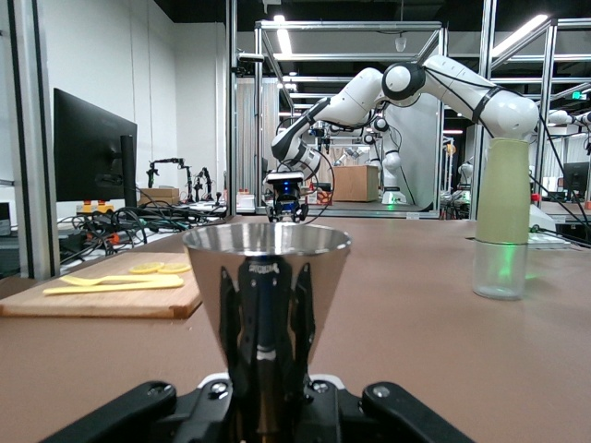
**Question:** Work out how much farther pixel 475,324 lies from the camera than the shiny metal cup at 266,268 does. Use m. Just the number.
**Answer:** 0.346

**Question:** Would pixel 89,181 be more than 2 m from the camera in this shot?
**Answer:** no

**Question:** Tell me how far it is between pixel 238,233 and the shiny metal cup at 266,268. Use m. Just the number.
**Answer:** 0.032

